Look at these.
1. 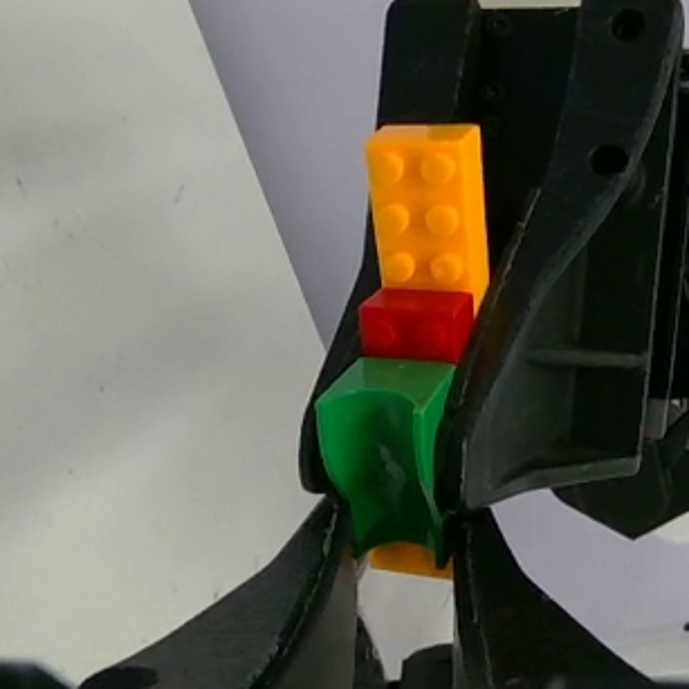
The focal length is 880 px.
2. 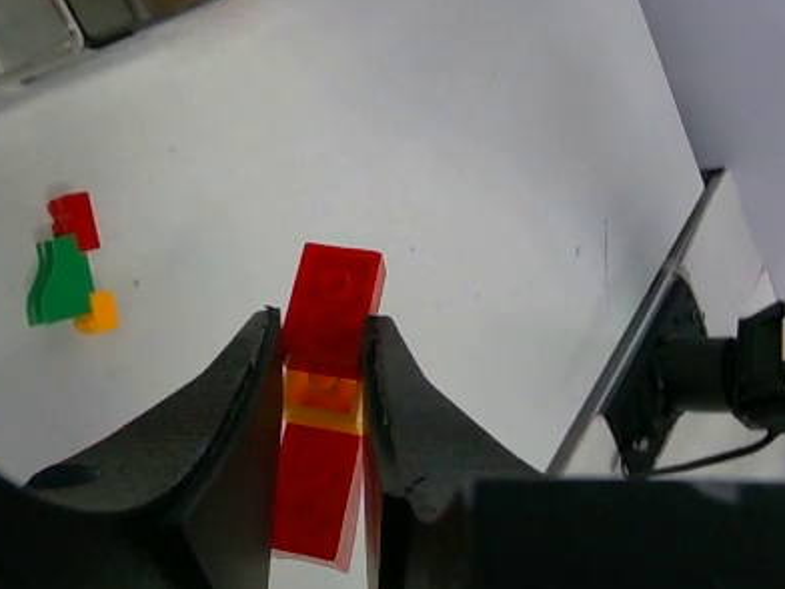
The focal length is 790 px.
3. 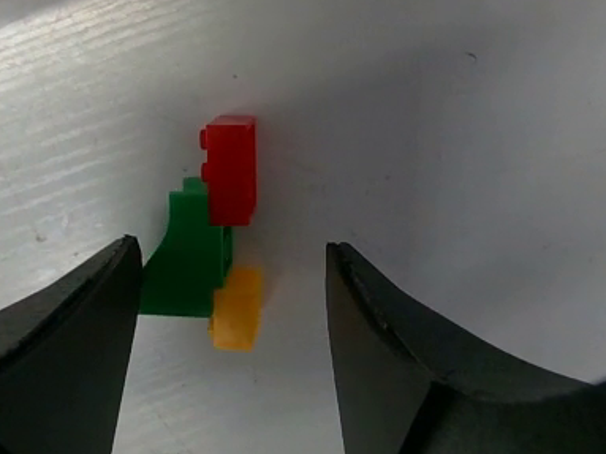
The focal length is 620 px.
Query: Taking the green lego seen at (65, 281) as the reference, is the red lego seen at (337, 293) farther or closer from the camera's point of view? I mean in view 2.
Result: closer
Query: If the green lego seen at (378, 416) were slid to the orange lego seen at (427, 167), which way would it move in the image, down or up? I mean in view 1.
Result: up
